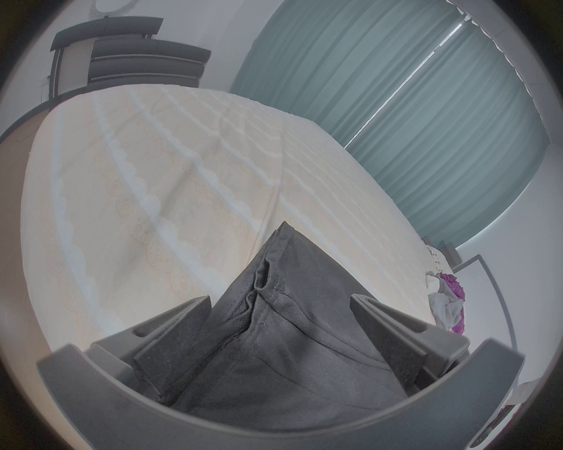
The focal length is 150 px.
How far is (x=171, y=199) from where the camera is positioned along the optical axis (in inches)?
4.81

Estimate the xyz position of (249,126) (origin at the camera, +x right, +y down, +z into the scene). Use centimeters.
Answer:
(-7.3, -23.1, 31.2)

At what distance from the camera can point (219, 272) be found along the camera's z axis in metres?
0.115

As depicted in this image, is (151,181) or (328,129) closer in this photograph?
(151,181)

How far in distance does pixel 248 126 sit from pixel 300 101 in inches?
57.11

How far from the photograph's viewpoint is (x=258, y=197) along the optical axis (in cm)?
18.8

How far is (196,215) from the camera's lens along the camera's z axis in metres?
0.131

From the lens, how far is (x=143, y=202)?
10.2 centimetres

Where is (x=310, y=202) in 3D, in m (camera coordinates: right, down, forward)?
(0.050, -0.040, 0.256)

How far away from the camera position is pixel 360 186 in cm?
55.9

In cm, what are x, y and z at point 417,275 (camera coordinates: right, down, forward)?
(49.2, 18.2, 41.5)

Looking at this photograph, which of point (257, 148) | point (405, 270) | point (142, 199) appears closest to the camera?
point (142, 199)

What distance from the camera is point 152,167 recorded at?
0.123 metres

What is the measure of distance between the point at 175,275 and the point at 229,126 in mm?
289

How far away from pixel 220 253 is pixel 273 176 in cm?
15.2

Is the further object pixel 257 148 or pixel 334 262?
pixel 257 148

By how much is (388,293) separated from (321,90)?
66.94 inches

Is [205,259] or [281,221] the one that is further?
[281,221]

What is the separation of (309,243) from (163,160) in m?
0.195

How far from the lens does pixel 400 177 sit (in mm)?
1179

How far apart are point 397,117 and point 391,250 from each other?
4.495 ft

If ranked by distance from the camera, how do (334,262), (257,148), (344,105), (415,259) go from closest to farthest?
(334,262) → (257,148) → (415,259) → (344,105)

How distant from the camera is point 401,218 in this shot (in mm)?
817
